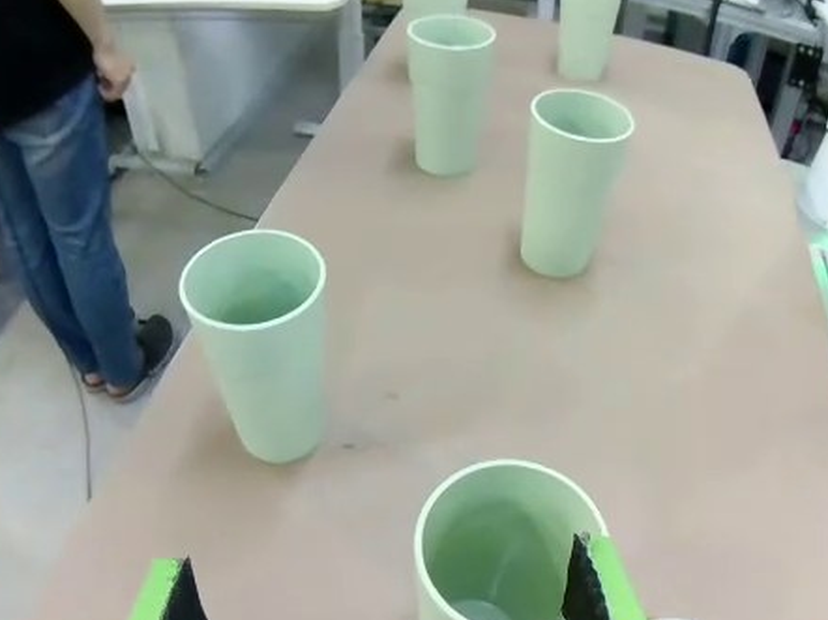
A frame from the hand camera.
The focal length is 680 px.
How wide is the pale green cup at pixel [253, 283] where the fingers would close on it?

~74 mm

